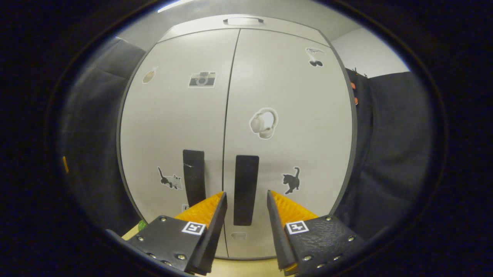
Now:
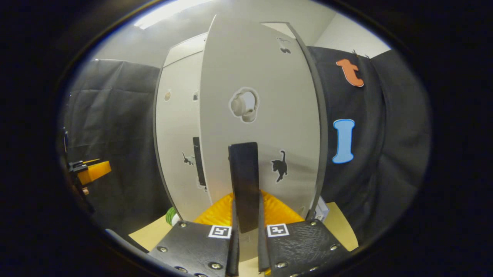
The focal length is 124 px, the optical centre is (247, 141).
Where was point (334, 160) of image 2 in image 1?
hidden
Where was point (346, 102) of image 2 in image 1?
hidden
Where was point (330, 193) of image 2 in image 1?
hidden
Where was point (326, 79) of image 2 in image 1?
hidden
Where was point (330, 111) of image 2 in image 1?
hidden
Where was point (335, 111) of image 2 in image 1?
hidden
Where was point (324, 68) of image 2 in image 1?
hidden
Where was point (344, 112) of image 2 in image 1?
hidden
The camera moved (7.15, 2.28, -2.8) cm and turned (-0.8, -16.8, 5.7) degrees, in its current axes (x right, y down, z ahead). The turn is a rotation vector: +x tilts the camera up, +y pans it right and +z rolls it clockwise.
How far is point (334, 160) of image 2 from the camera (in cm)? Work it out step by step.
Same point in image 1: hidden, so can't triangulate
Estimated depth: about 64.1 cm
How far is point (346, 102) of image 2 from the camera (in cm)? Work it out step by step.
Same point in image 1: hidden, so can't triangulate
Estimated depth: about 56.4 cm
